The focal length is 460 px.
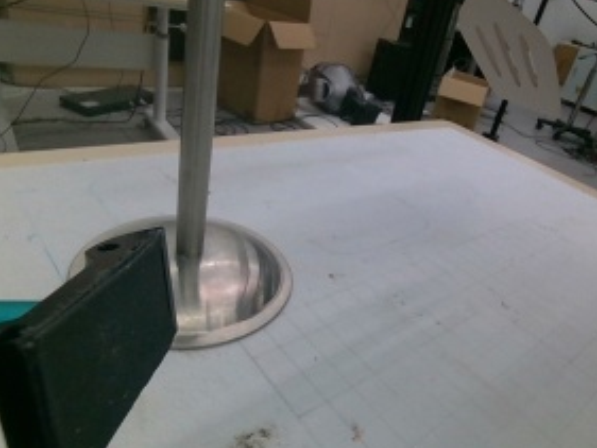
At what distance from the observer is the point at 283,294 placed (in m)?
0.34

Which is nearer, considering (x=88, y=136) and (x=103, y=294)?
(x=103, y=294)

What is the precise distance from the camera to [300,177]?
0.52 meters

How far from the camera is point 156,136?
2097mm

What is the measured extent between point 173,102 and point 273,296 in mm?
2224

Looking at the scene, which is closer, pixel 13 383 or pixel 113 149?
pixel 13 383

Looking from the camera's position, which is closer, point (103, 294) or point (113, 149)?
point (103, 294)

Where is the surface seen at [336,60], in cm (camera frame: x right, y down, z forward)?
(27.9, -116.5, 326.7)

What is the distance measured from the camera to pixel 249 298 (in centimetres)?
32.5

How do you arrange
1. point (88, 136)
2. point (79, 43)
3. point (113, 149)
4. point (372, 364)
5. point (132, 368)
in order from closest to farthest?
1. point (132, 368)
2. point (372, 364)
3. point (113, 149)
4. point (79, 43)
5. point (88, 136)

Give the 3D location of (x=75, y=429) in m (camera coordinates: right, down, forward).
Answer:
(-0.029, 0.027, 0.064)

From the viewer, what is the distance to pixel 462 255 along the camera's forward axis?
0.43 metres

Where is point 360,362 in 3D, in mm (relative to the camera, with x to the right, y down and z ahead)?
(40, 88, 292)

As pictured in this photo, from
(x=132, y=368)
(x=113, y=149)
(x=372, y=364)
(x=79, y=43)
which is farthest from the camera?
(x=79, y=43)

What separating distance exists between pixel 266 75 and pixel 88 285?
2.35 metres

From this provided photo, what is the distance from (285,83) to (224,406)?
2.30 m

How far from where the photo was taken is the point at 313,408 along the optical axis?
0.26 m

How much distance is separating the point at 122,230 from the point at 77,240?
3.2 cm

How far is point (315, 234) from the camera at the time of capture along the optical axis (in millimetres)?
417

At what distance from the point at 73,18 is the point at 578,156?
326.1cm

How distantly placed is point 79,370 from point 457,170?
0.63 meters

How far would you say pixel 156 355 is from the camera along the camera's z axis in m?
0.08

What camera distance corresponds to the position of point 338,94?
2659 mm
